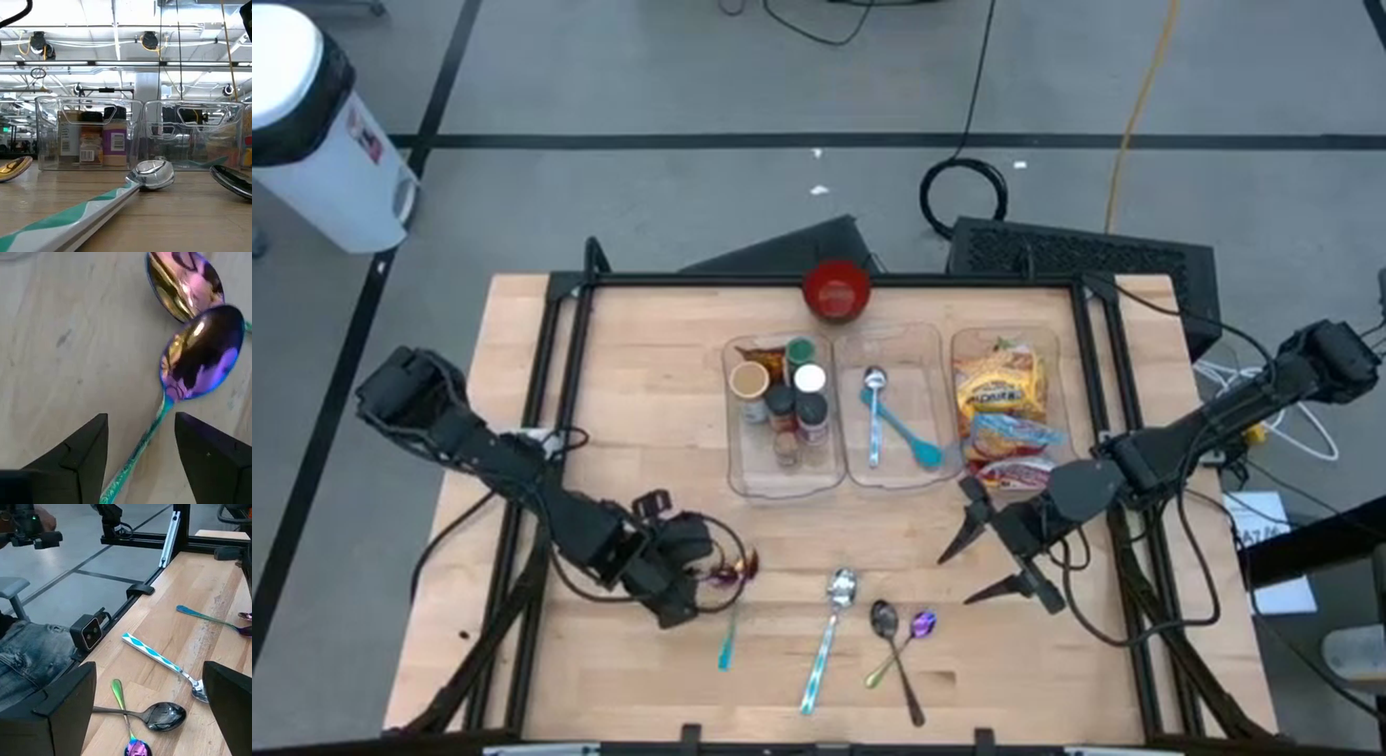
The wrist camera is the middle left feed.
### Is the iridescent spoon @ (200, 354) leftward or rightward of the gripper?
right

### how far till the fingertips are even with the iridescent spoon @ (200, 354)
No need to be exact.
approx. 1 centimeter

